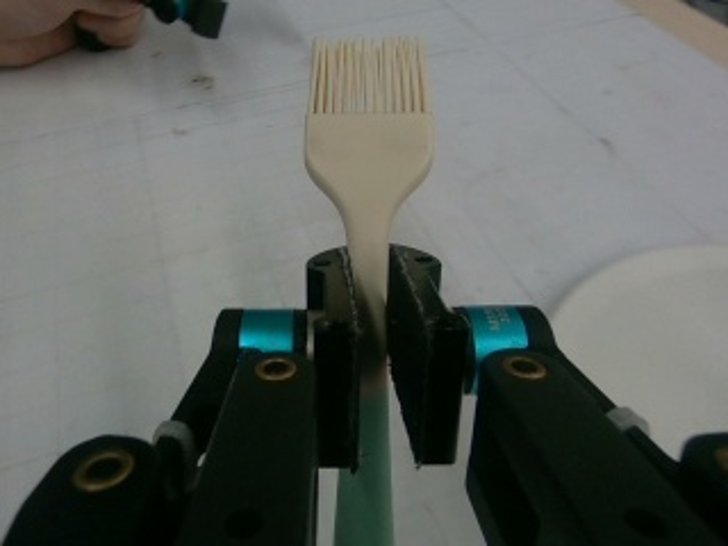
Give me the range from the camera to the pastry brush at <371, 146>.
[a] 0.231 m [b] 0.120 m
b
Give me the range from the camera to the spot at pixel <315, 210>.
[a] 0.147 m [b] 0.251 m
b
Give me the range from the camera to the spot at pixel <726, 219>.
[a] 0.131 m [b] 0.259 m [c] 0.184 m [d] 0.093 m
b
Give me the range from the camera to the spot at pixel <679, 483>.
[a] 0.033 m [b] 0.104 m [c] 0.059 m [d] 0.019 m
c
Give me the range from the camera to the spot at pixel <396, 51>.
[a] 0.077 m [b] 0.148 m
b
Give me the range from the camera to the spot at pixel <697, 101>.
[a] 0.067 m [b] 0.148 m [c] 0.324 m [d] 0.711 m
c
